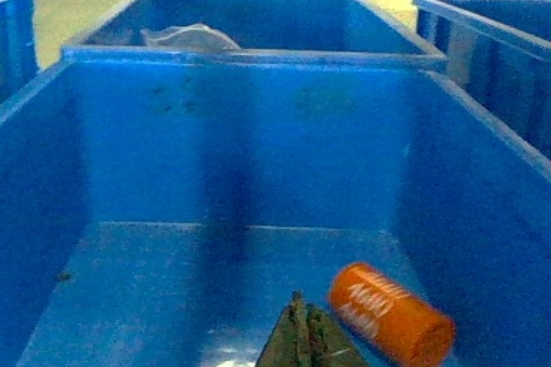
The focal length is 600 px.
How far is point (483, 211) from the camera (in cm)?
37.9
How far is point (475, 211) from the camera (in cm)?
39.0
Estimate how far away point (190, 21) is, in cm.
95.5
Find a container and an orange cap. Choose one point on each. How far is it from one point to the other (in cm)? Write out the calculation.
Container: at (520, 54), depth ≈ 61.3 cm
Orange cap: at (388, 317), depth ≈ 39.1 cm
Offset across the image ≈ 29.8 cm
Depth offset = 61.3 - 39.1 = 22.2 cm
Total distance = sqrt(offset across the image^2 + depth offset^2) = sqrt(29.8^2 + 22.2^2) = 37.2 cm
